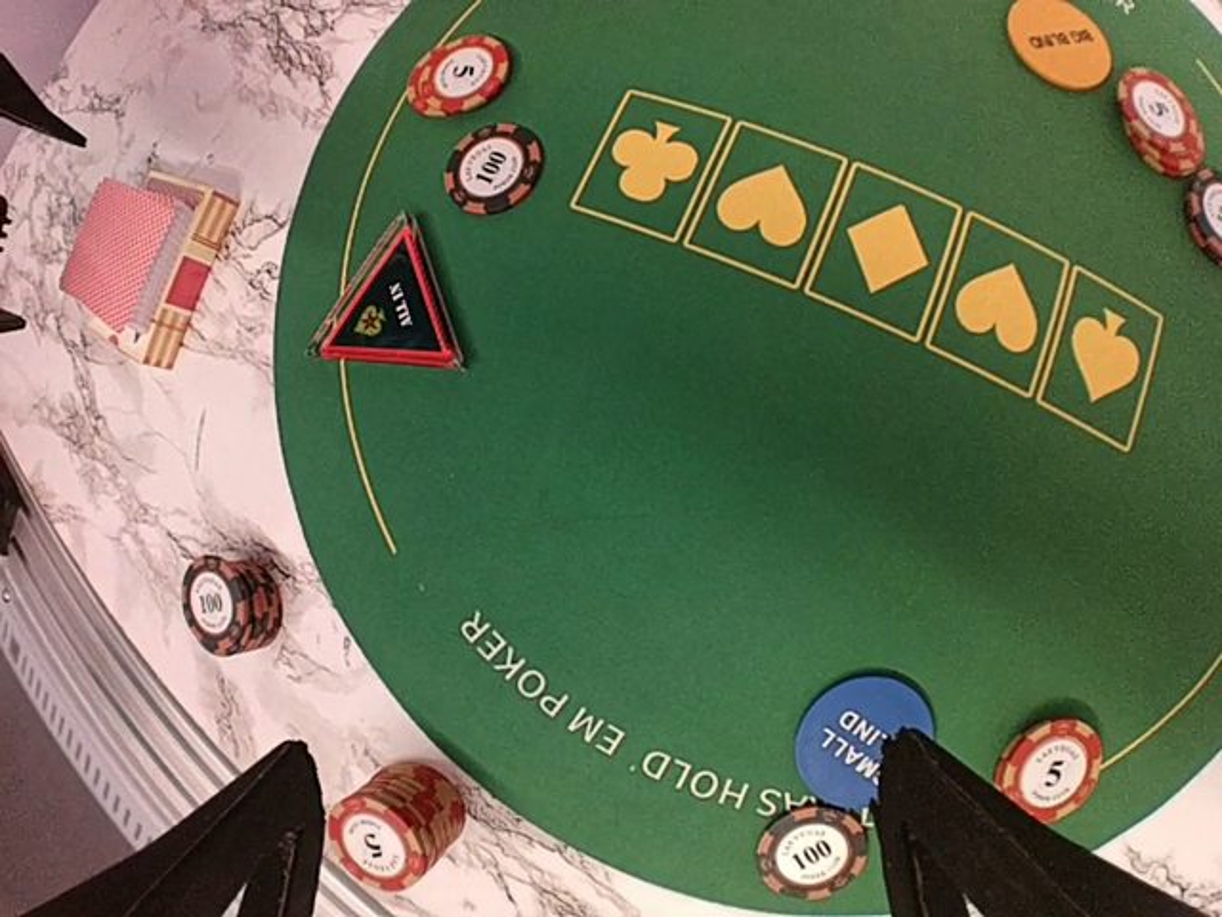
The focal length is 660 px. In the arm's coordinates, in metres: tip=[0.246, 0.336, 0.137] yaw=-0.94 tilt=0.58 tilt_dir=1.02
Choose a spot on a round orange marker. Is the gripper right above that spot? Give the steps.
Round orange marker: pixel (1058, 39)
Where the gripper would land: (687, 636)
Gap right in the picture: about 0.169 m
Gap up in the picture: about 0.227 m
Picture right, in the arm's axes = (cos(yaw), sin(yaw)) = (cos(-0.94), sin(-0.94)) = (0.590, -0.808)
Picture up, in the arm's axes = (-sin(yaw), cos(yaw)) = (0.808, 0.590)
Move = gap right * picture right + gap up * picture up = 0.169 * (0.590, -0.808) + 0.227 * (0.808, 0.590) = (0.283, -0.003) m
Goal = tip + move = (0.246, 0.336) + (0.283, -0.003) = (0.529, 0.333) m
Length of the move = sqrt(0.283^2 + (-0.003)^2) = 0.283 m
Lined up (within 0.02 m)? 0.283 >= 0.02, so no
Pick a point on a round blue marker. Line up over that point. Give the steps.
Round blue marker: pixel (846, 726)
Where the gripper would land: (687, 636)
Gap right in the picture: about 0.055 m
Gap up in the picture: about -0.032 m
Picture right, in the arm's axes = (cos(yaw), sin(yaw)) = (cos(-0.94), sin(-0.94)) = (0.590, -0.808)
Picture up, in the arm's axes = (-sin(yaw), cos(yaw)) = (0.808, 0.590)
Move = gap right * picture right + gap up * picture up = 0.055 * (0.590, -0.808) + (-0.032) * (0.808, 0.590) = (0.007, -0.063) m
Goal = tip + move = (0.246, 0.336) + (0.007, -0.063) = (0.253, 0.273) m
Length of the move = sqrt(0.007^2 + (-0.063)^2) = 0.063 m
Lined up before the move (within 0.02 m)? 0.063 >= 0.02, so no
